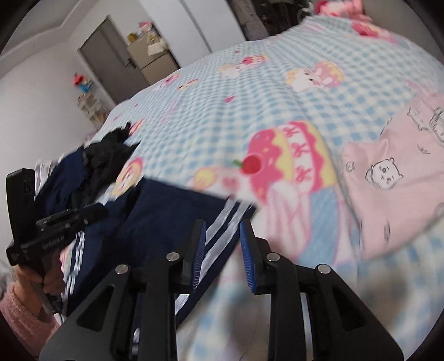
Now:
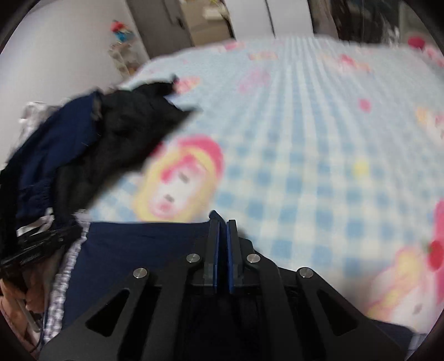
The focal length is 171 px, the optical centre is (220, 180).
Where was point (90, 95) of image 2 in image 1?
[78, 150]
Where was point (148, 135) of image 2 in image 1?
[114, 164]
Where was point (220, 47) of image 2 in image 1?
[162, 83]
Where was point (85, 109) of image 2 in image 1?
[78, 160]
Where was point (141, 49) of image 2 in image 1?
[104, 94]
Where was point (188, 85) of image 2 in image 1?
[136, 126]
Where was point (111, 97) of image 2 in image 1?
[90, 148]
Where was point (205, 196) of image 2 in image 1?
[134, 179]
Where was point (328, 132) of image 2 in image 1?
[188, 131]
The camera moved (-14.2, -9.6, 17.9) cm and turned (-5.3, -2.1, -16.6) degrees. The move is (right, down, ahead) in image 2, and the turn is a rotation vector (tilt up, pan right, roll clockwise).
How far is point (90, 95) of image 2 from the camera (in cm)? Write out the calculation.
Same point in image 1: (78, 150)
Lens distortion: too large to triangulate
Depth by eye ≈ 22.2 cm
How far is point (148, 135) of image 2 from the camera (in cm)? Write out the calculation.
Same point in image 1: (114, 164)
Lens distortion: too large to triangulate
Depth by eye ≈ 21.7 cm
